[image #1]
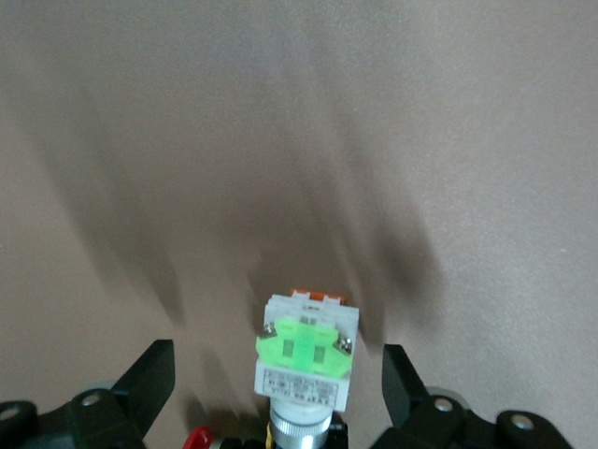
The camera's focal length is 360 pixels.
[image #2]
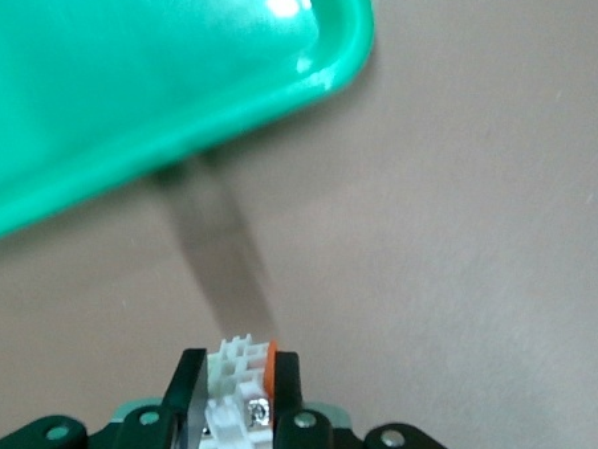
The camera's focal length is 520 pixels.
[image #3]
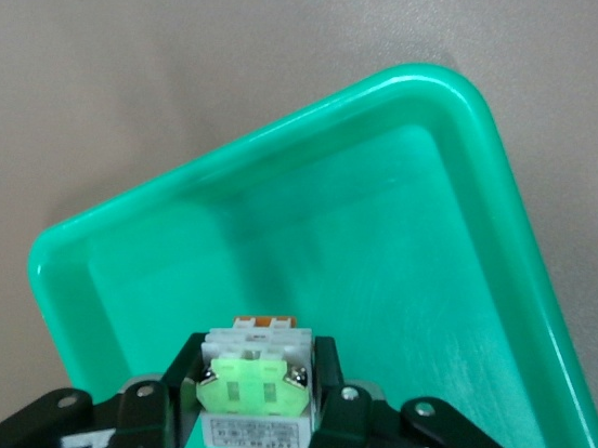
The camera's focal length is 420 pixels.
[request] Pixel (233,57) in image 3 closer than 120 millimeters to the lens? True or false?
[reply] false
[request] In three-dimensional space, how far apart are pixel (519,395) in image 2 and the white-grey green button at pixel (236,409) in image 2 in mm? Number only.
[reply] 171
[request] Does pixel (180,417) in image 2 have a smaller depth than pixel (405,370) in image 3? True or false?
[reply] true
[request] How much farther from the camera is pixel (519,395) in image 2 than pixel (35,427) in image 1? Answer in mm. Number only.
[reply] 159
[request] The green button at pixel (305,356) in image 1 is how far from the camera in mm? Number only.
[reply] 134
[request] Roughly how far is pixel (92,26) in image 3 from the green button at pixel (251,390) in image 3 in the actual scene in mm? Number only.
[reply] 207
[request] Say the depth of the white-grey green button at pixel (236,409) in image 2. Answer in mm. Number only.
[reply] 147
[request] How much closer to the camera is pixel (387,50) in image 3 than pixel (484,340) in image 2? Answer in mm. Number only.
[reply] 72
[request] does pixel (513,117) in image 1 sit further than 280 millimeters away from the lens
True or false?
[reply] false
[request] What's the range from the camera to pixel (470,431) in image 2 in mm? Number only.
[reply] 264
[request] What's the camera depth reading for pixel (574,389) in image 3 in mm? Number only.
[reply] 161
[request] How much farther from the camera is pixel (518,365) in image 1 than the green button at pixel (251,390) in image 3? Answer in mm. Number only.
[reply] 21
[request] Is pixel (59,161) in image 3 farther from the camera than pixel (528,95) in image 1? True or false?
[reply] true
